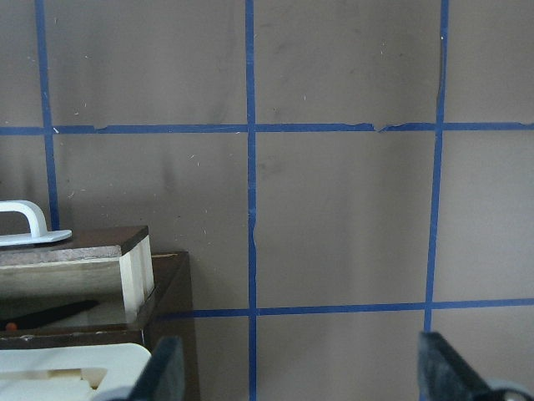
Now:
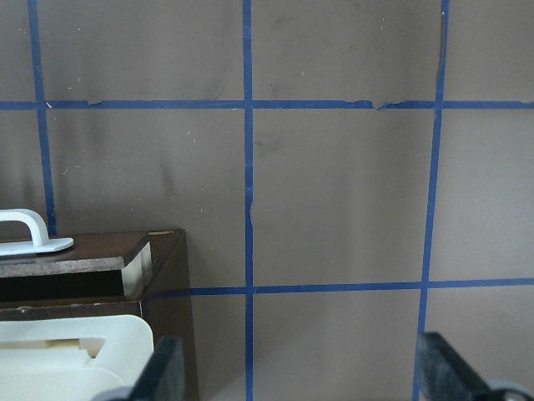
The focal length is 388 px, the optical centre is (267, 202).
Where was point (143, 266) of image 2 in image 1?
[147, 291]
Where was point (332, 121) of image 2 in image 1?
[334, 144]
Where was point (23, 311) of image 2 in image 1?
[27, 339]
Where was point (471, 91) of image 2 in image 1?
[471, 113]
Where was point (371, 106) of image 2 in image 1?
[373, 129]
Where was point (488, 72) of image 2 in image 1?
[488, 94]
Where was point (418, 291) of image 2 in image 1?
[422, 312]
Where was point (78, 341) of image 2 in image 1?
[80, 371]
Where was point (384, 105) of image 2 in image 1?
[385, 128]
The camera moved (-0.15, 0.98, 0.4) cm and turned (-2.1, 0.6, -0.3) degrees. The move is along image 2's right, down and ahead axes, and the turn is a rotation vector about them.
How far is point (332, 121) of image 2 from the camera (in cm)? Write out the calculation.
Match in image 1: (334, 144)
Lens distortion: small
Without the rotation = (334, 144) rotated by (2.1, -0.6, 0.3) degrees = (331, 130)
Shift in y = 130 - 121 = 9 px, too small to triangulate
Depth: about 47.7 cm
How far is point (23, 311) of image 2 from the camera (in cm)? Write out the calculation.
Match in image 1: (27, 339)
Lens distortion: small
Without the rotation = (27, 339) rotated by (2.1, -0.6, 0.3) degrees = (24, 323)
Shift in y = 323 - 311 = 12 px
Pixels from centre = 323 - 202 = 121 px
Depth = (focal length * move down - pixels from centre * move ahead) / shift = (388 * 0.98 - 121 * 0.4) / 12 = (380.24 - 48.4) / 12 = 331.84 / 12 = 27.7 cm
